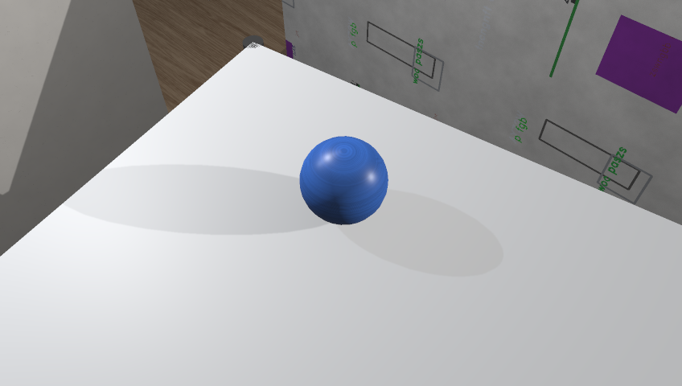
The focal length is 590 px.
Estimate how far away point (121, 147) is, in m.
1.30
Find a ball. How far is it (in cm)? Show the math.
Position in the image: (343, 180)
Opposite edges: (323, 220), (363, 140)
Span in the image = sqrt((363 - 323)^2 + (220 - 140)^2) = 89 px
Real span: about 3.8 cm
Distance = focal length * real span / span in the image = 590 * 3.8 / 89 = 25.2 cm
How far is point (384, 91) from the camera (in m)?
1.01
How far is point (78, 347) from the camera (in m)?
0.24
